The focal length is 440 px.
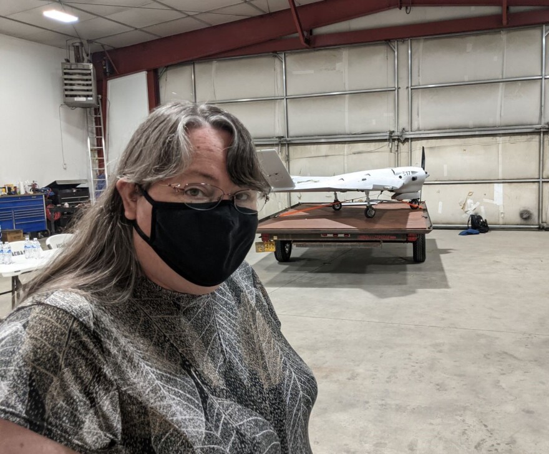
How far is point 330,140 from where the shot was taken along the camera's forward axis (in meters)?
12.2

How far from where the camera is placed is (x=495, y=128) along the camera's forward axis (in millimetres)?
11000

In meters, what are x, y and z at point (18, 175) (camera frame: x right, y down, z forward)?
(-7.10, -1.44, 12.16)

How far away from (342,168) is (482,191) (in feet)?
12.1

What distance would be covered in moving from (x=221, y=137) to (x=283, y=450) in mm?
865

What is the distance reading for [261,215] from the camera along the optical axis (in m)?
12.5

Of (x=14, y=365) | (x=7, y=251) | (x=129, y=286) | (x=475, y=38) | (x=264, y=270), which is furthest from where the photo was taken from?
(x=475, y=38)

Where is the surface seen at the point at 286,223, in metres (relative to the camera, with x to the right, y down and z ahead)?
(0.19, -0.06, 7.22)

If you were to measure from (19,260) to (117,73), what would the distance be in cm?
1112

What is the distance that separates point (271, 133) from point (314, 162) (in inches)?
63.0

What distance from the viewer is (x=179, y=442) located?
2.90 ft

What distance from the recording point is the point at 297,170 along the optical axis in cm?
1274

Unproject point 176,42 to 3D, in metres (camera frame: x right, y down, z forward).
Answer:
(-2.92, -5.52, 13.12)

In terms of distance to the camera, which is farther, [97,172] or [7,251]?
[97,172]

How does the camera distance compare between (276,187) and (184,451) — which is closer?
(184,451)

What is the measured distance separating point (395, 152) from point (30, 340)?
11815 millimetres

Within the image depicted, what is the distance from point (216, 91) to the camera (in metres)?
13.3

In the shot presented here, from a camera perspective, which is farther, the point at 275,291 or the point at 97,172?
the point at 97,172

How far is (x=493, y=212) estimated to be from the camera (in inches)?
446

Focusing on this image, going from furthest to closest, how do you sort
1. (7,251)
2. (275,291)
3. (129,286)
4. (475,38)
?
1. (475,38)
2. (275,291)
3. (7,251)
4. (129,286)

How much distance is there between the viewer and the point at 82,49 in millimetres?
13219

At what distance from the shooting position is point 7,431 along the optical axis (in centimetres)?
74

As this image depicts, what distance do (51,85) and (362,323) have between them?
41.1 ft
